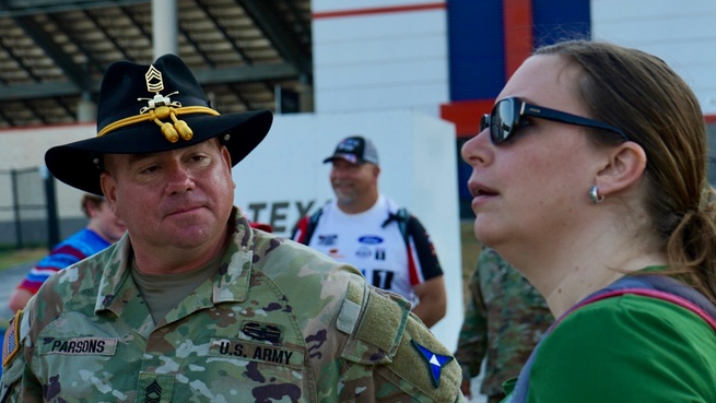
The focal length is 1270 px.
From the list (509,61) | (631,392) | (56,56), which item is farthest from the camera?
(56,56)

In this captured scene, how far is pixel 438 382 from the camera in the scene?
294 centimetres

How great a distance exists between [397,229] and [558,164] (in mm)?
5506

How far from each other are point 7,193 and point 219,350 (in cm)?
3227

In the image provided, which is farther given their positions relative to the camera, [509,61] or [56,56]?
[56,56]

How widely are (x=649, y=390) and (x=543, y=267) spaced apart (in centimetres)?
45

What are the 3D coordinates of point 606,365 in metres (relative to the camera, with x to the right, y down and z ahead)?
(0.31, 0.20, 1.56)

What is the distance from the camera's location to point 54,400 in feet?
9.85

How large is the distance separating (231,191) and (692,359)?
180cm

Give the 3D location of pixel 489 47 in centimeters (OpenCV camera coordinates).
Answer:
(334, -392, 3244)

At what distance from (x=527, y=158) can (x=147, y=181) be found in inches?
55.6

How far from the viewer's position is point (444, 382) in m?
2.95

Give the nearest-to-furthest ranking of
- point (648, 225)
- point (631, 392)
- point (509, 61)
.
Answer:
point (631, 392)
point (648, 225)
point (509, 61)

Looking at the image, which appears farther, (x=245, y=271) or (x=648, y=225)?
(x=245, y=271)

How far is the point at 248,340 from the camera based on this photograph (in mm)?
2902

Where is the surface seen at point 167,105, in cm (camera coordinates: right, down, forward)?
(-47, -24, 312)

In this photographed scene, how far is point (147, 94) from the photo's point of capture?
10.4ft

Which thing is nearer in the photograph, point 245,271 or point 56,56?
point 245,271

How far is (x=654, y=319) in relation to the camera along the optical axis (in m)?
1.62

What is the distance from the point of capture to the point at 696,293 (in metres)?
1.77

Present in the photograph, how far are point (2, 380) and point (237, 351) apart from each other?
67 centimetres

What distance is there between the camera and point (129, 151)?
302 centimetres

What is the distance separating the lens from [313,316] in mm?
2914
